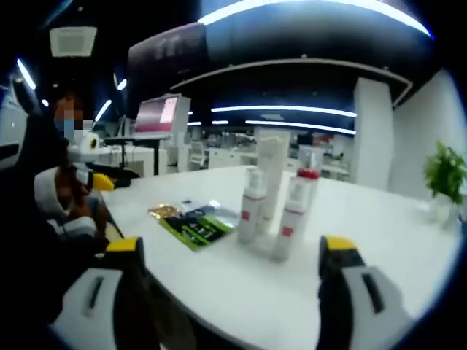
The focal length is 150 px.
(1) In terms of width, is the white-capped bottle located at column 255, row 189 larger than 0.7in?
Solution: yes
(2) In comparison with the gold packet located at column 164, row 211, is the white-capped bottle located at column 255, row 189 positioned left or right in the photo?
Solution: right
